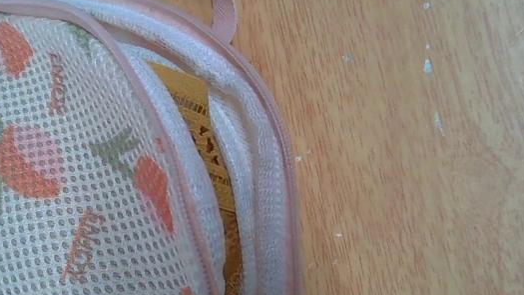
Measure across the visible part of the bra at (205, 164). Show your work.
Actual size: about 7.4 cm
Edge pixels: (176, 71), (242, 276)
Size in the image = sqrt((242 - 176)^2 + (276 - 71)^2) = 215 px
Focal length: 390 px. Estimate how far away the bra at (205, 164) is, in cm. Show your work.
Distance = focal length * actual size / size in the image = 390 * 7.4 / 215 = 13.4 cm
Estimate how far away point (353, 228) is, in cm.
13.8
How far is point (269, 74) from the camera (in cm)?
15.1
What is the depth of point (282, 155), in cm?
14.5
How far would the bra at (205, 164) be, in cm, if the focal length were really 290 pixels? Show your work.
Distance = focal length * actual size / size in the image = 290 * 7.4 / 215 = 10.0 cm
